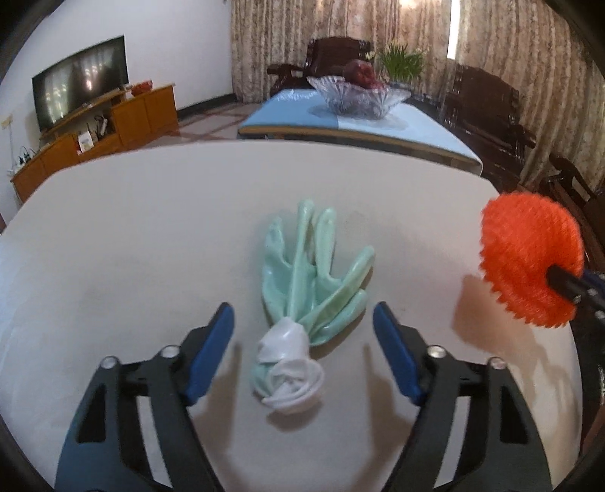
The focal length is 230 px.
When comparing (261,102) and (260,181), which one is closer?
(260,181)

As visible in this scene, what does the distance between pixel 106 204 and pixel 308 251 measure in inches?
12.32

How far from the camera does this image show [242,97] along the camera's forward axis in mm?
3033

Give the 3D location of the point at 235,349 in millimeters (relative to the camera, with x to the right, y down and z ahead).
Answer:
(-43, 63, 130)

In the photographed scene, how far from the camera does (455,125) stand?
1318 millimetres

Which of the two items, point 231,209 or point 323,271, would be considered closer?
point 323,271

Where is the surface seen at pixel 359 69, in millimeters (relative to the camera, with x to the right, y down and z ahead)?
(136, -439, 434)

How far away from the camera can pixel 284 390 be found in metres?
0.092

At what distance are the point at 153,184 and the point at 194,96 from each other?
3314 mm

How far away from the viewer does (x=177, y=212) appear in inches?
8.84

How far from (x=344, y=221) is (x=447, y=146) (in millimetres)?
428

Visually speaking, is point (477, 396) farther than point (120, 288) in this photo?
No

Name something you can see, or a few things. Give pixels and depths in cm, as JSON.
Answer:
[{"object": "worktop", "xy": [132, 235], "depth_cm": 20.0}, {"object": "glove", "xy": [306, 288], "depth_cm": 13.7}]

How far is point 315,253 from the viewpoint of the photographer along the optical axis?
154mm

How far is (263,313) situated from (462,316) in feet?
0.491

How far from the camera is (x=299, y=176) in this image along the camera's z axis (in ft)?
0.897

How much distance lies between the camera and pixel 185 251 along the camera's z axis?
0.610 ft

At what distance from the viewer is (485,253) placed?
4.30 inches
